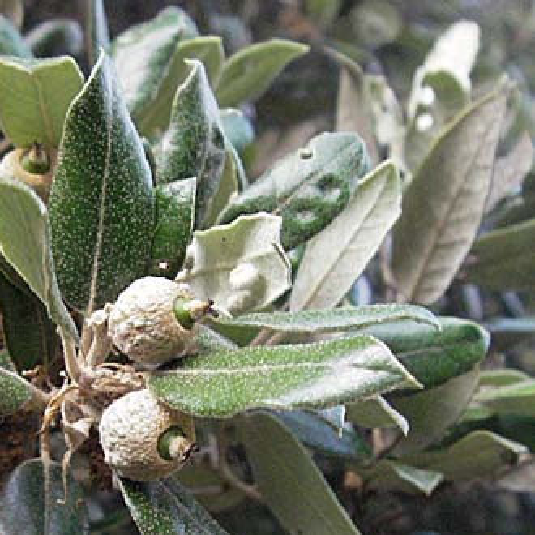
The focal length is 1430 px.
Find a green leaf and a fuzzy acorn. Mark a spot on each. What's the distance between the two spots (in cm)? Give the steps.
Green leaf: pixel (281, 378), depth ~ 20.6 cm
Fuzzy acorn: pixel (156, 320), depth ~ 22.0 cm
Gap in the image plane ~ 2.0 cm
Depth gap = 22.0 - 20.6 = 1.4 cm
Straight-line distance = sqrt(gap in the image plane**2 + depth gap**2) = sqrt(2.0**2 + 1.4**2) = 2.4 cm
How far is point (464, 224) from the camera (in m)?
0.304
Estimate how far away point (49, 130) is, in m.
0.264
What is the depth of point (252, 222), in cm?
23.4
